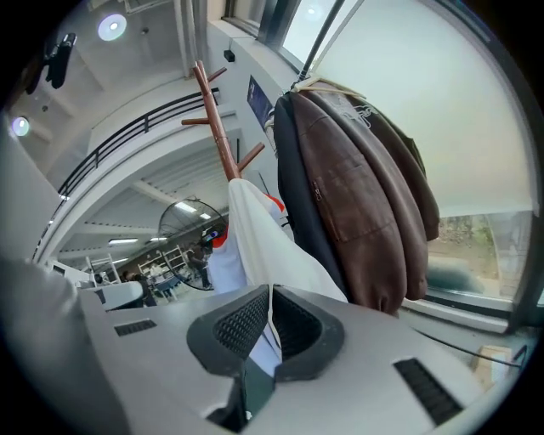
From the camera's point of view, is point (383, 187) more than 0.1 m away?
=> yes
